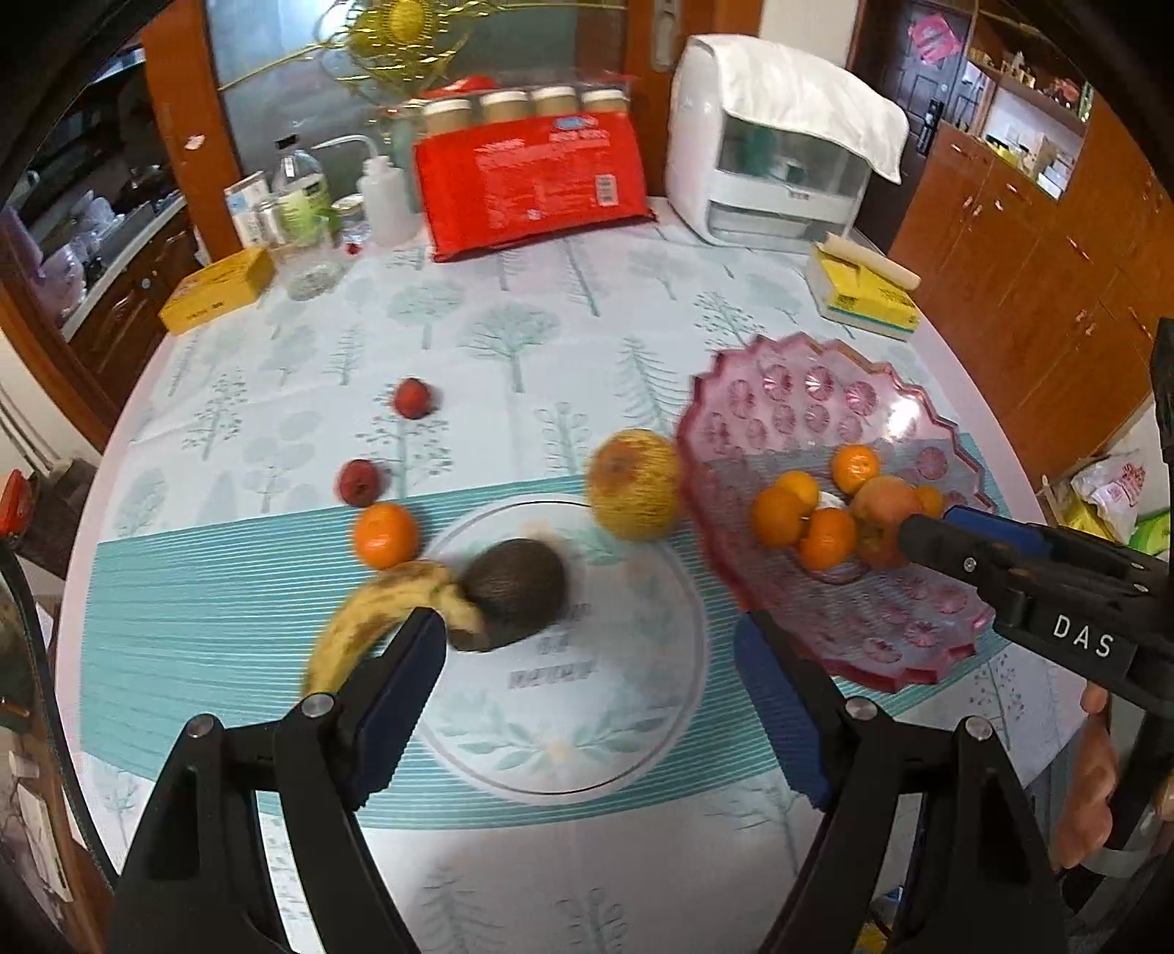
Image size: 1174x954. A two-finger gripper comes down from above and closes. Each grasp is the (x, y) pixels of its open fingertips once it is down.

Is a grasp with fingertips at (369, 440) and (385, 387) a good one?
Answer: No

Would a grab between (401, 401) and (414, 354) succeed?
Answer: No

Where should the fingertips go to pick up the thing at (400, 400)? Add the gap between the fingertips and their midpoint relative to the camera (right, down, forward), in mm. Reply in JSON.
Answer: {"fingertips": [[386, 437], [442, 382]], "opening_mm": 69, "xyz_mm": [-139, -72, 347]}

